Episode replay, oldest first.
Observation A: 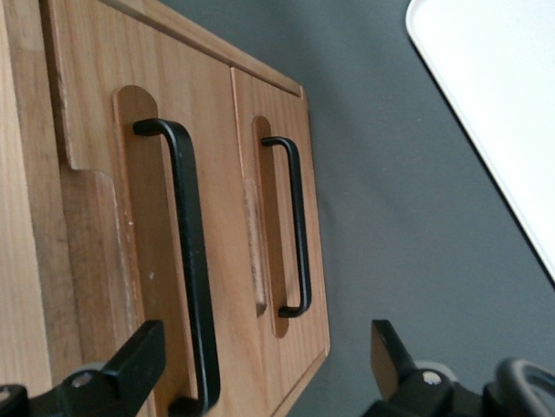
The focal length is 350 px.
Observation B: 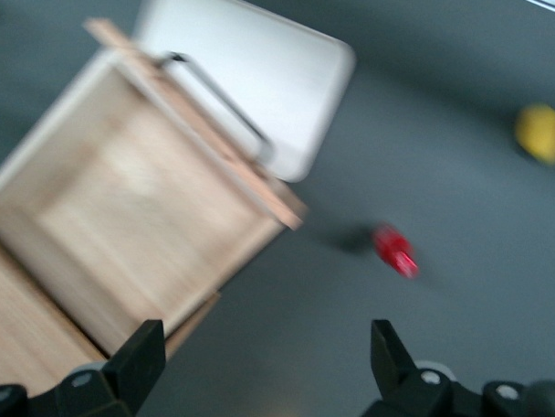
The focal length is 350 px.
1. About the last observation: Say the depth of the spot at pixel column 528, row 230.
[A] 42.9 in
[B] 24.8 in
[B]
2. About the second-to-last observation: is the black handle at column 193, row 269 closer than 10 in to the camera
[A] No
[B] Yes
[B]
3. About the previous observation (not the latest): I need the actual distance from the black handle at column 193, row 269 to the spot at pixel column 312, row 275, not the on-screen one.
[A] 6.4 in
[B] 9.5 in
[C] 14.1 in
[B]
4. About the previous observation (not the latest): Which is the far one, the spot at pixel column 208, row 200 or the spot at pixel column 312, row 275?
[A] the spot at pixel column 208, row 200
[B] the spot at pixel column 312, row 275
[B]
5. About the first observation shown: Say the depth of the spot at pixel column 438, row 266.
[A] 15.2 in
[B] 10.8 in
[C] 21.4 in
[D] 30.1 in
[A]
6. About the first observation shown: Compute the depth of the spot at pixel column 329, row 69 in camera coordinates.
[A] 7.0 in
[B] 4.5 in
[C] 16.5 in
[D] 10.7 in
[C]
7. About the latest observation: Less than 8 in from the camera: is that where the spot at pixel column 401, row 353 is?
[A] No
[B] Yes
[B]
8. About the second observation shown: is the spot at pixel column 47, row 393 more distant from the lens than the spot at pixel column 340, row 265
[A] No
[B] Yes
[A]
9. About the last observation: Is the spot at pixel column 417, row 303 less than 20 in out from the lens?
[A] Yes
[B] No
[B]
